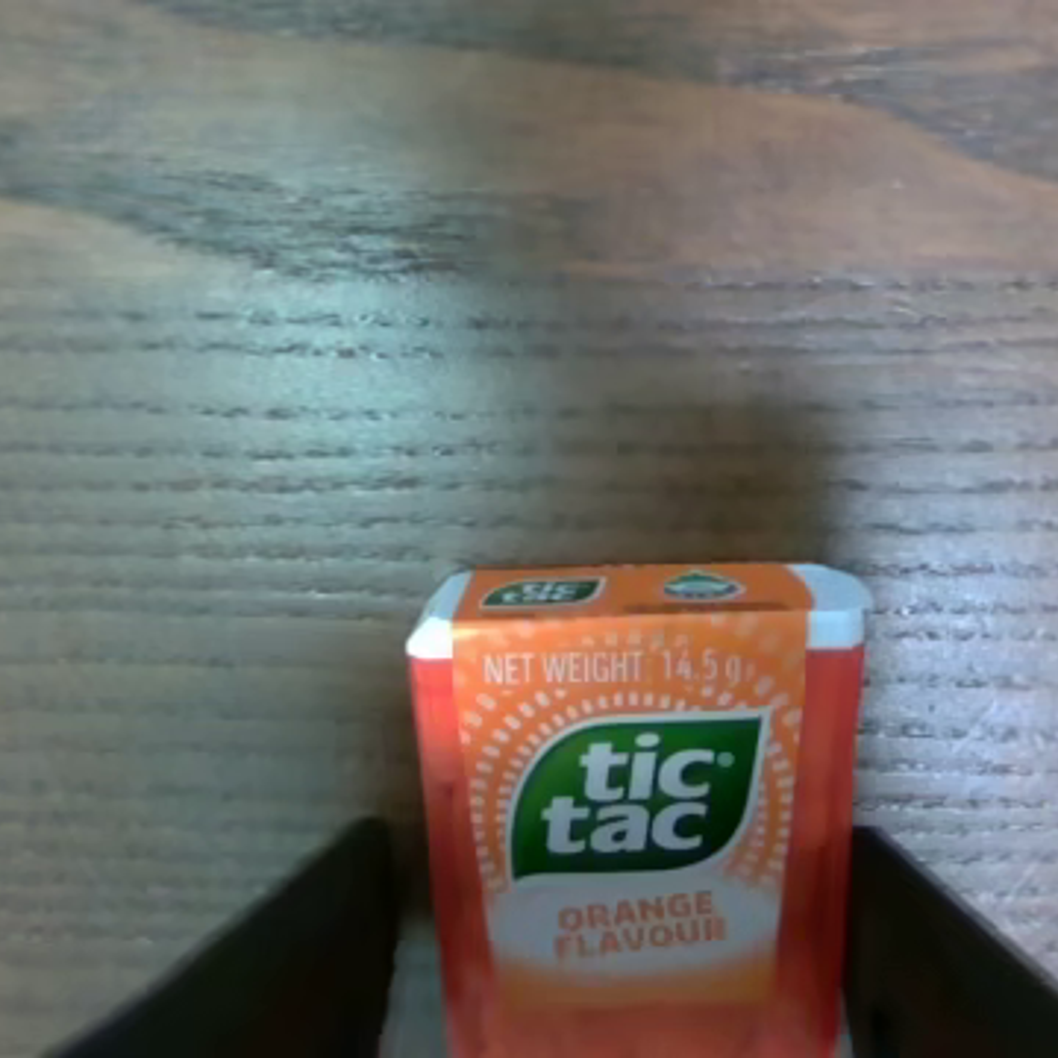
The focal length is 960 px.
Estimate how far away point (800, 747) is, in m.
0.077
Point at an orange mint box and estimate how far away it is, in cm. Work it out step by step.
Pixel: (633, 689)
Edges: (427, 811), (850, 811)
Size in pixels = 850 - 427 = 423 px
Physical size ≈ 3.5 cm
Depth = focal length × physical size / size in pixels = 960 × 3.5 / 423 = 7.9 cm
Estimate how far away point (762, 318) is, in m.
0.087
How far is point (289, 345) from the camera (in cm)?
8.8
